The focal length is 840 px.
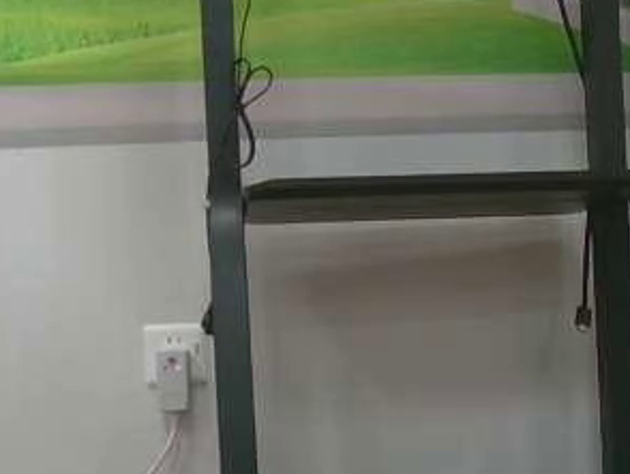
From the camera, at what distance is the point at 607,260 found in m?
1.13

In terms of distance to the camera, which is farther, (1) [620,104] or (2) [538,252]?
(2) [538,252]

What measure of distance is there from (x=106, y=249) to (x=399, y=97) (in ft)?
1.56

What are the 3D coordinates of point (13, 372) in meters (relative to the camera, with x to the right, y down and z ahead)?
(-0.419, 0.191, 1.190)

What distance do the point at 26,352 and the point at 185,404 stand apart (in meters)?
0.23

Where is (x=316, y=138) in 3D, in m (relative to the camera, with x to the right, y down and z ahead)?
(0.003, -0.140, 1.238)

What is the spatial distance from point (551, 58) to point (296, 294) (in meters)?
0.52

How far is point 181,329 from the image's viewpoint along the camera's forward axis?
47.27 inches

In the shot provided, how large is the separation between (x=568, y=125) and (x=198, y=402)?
2.243 feet

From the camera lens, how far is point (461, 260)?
1235 mm

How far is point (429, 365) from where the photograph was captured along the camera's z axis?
122.0cm

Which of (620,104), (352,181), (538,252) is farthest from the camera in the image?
(538,252)

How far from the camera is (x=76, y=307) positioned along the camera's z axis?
120.1cm

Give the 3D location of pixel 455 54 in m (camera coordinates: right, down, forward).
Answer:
(0.209, -0.267, 1.258)

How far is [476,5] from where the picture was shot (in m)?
1.27

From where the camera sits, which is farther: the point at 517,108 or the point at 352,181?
the point at 517,108

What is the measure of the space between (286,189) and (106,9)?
48.8 centimetres

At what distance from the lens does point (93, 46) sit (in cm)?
123.0

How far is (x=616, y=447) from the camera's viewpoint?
110.8cm

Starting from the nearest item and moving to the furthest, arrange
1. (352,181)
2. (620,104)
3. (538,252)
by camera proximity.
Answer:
(352,181) → (620,104) → (538,252)

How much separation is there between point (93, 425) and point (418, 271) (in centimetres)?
51.5

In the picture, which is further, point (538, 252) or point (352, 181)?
point (538, 252)

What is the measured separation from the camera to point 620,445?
3.629 ft
